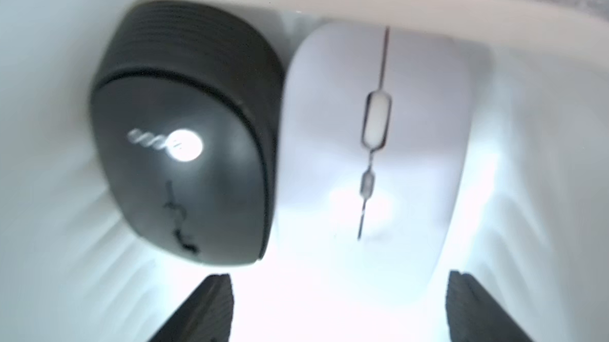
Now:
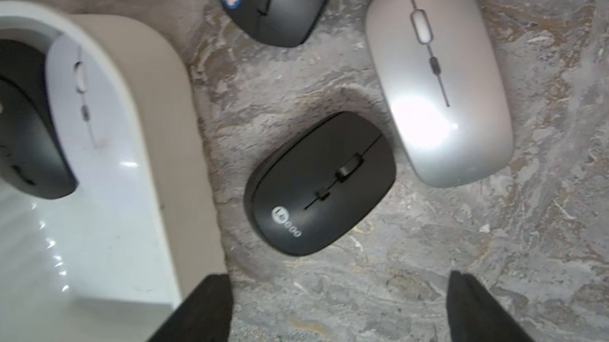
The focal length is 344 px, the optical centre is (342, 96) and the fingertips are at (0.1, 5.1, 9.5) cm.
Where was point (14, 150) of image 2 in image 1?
[191, 211]
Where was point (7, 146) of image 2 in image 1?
[185, 205]
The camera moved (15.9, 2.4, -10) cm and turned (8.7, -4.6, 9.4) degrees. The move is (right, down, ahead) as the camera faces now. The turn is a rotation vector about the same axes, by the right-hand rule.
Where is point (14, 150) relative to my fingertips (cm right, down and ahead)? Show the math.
Same point in image 1: (191, 211)
Lens distortion: small
Without the rotation = (191, 211) rotated by (-8.7, 4.6, -9.4) degrees = (239, 290)
Shift in x = 239 − 14 = 225 px
Pixels from centre = 239 − 342 = -103 px
Depth = (focal length × move right − pixels from centre × move ahead) / shift = (344 × 15.9 − (-103) × (-10)) / 225 = (5469.6 − 1030) / 225 = 4439.6 / 225 = 19.7 cm
Right of the camera ≈ -18.8 cm
Down from the camera ≈ 2.9 cm
From the fingertips = (right, down, depth) − fingertips = (-18.8, 2.9, 19.7) − (0.1, 5.1, 9.5) = (-18.9, -2.2, 10.2) cm
If I closed now, would that point be between the fingertips? no
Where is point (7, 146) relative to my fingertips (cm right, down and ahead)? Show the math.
Same point in image 1: (185, 205)
Lens distortion: small
Without the rotation = (185, 205) rotated by (-8.7, 4.6, -9.4) degrees = (233, 285)
Shift in x = 233 − 7 = 226 px
Pixels from centre = 233 − 342 = -109 px
Depth = (focal length × move right − pixels from centre × move ahead) / shift = (344 × 15.9 − (-109) × (-10)) / 226 = (5469.6 − 1090) / 226 = 4379.6 / 226 = 19.4 cm
Right of the camera = (x − centre x) × depth / focal length = (7 − 342) × 19.4 / 344 = -18.9 cm
Down from the camera = (y − centre y) × depth / focal length = (146 − 96) × 19.4 / 344 = 2.8 cm
From the fingertips = (right, down, depth) − fingertips = (-18.9, 2.8, 19.4) − (0.1, 5.1, 9.5) = (-19.0, -2.3, 9.9) cm
If I closed now, would that point be between the fingertips? no
